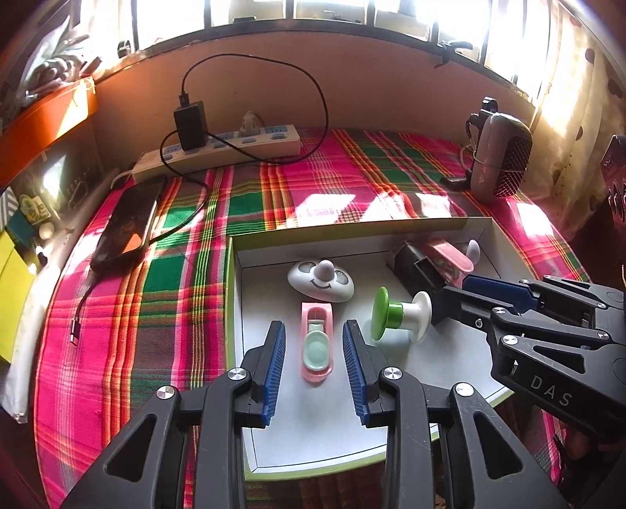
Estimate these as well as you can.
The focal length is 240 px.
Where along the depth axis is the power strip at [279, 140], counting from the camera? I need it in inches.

About 11.5 in from the camera.

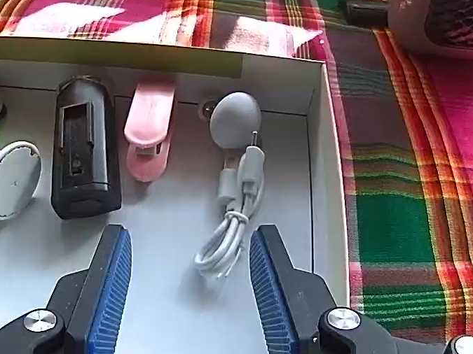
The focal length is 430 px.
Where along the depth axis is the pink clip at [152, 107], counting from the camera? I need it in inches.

About 7.2 in from the camera.

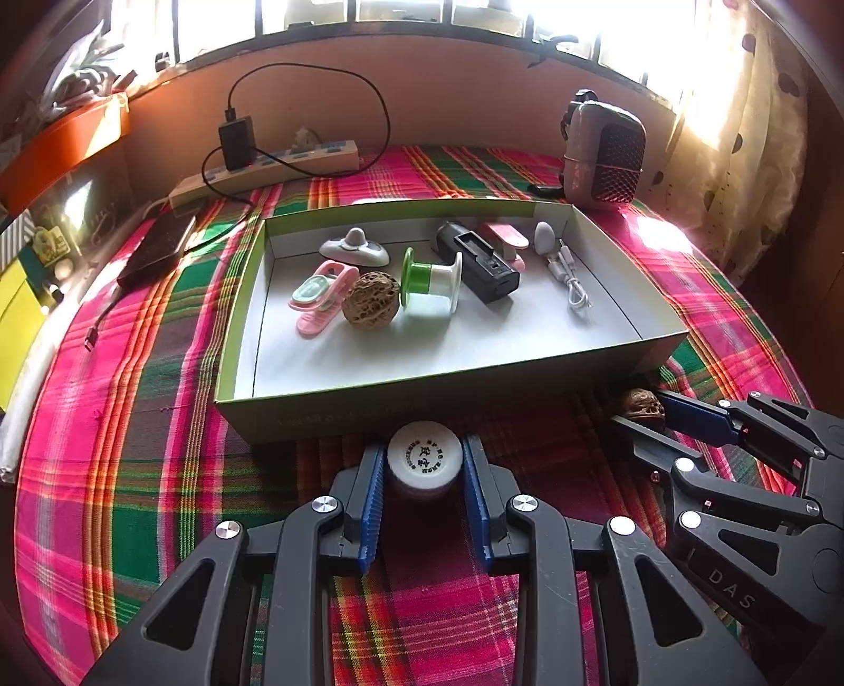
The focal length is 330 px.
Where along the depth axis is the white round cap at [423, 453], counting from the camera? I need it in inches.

About 4.3 in from the camera.

